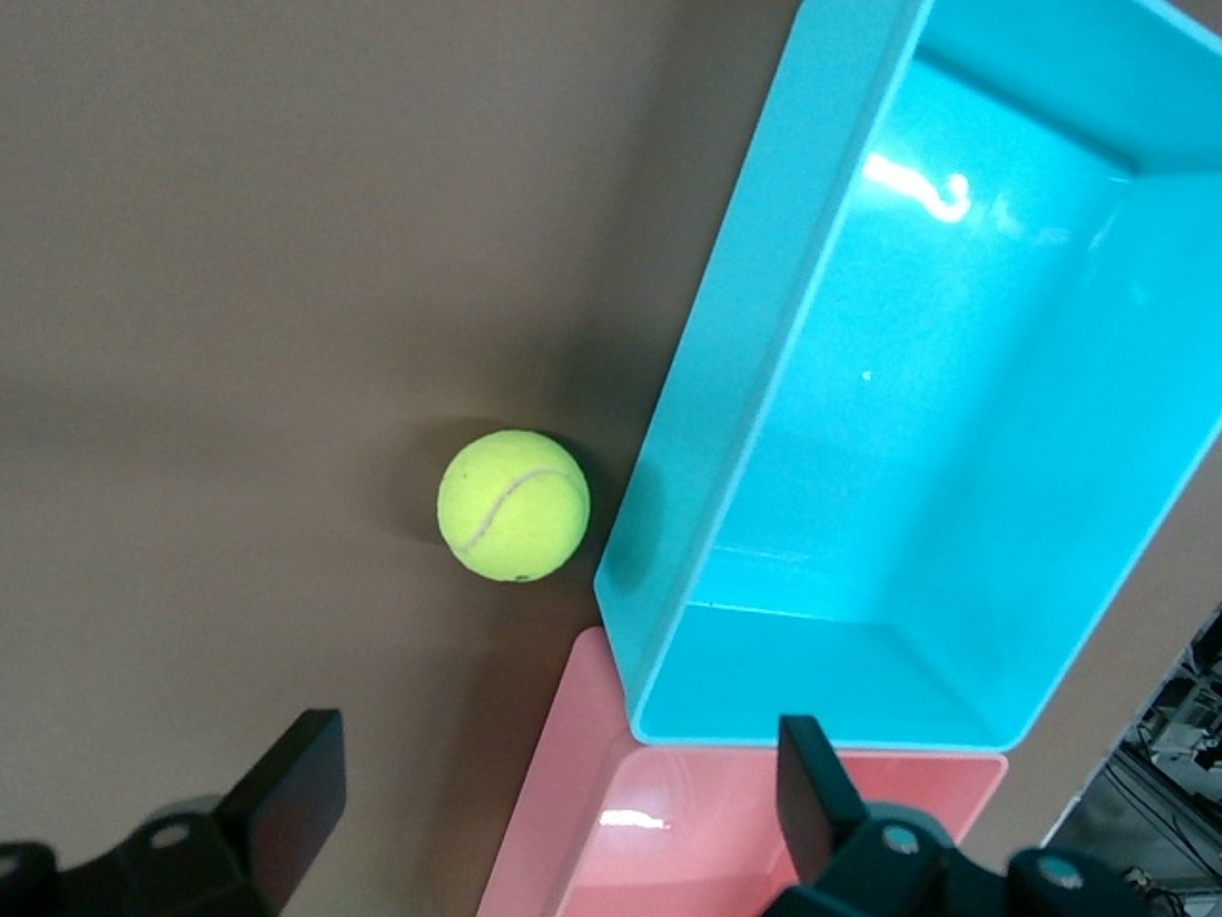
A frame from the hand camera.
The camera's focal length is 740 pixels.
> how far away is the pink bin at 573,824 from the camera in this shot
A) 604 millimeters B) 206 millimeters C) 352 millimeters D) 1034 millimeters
C
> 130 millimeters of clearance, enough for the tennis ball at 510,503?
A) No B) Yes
B
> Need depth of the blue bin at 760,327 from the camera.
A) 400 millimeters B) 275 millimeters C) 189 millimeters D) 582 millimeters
B
